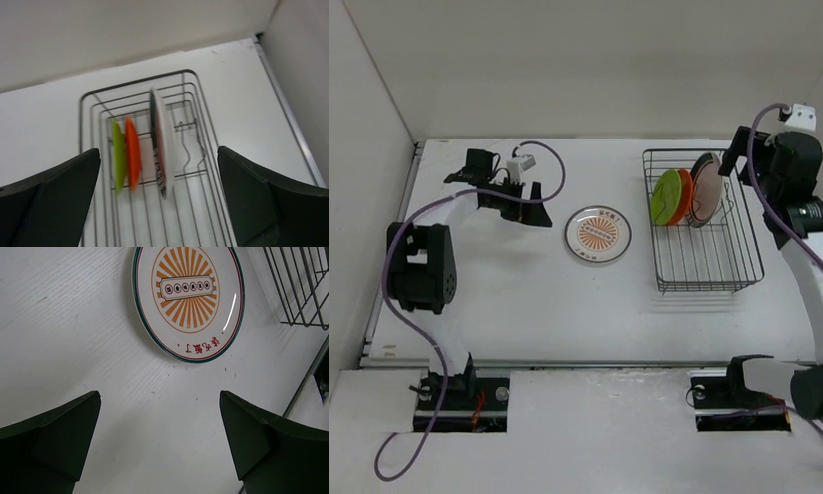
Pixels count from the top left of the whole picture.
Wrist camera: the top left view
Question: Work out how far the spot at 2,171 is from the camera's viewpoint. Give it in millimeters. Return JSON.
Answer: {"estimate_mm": 509}

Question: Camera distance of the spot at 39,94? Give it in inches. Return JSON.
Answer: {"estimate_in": 23}

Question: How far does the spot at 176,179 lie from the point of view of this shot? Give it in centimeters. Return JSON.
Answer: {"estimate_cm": 44}

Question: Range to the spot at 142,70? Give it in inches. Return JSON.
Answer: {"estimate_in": 22}

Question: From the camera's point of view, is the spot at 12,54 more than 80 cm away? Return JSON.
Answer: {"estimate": false}

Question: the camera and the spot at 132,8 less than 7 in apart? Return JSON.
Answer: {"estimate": false}

